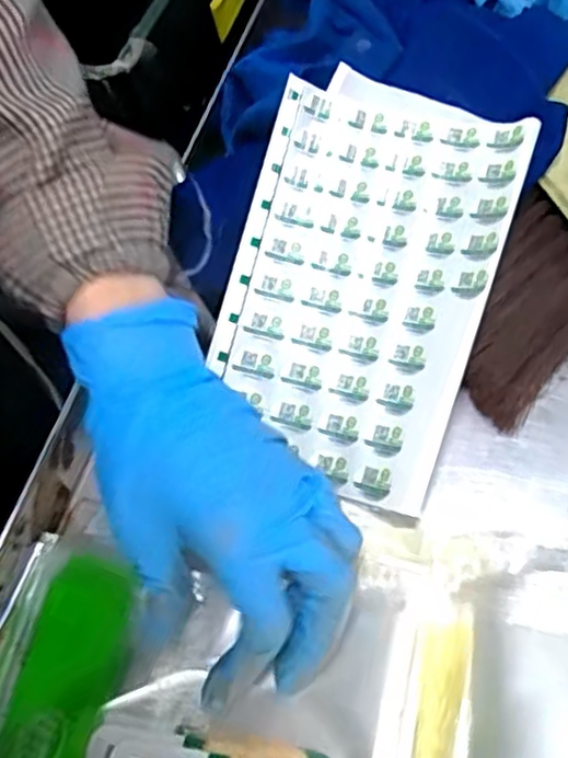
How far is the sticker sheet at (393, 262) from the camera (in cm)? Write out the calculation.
Opposite edges: (456, 108), (341, 497)
Real size ≈ 21.4 cm
Size in pixels = √((456 - 341)² + (497 - 108)²) = 406 px
Focal length ≈ 740 px
Depth = focal length · real size / size in pixels = 740 · 21.4 / 406 = 39.0 cm
